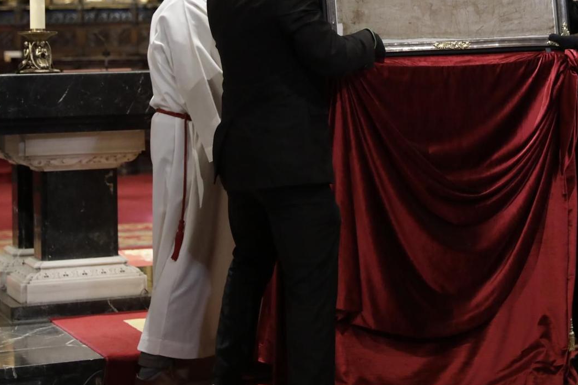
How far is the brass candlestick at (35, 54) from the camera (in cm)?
579.3
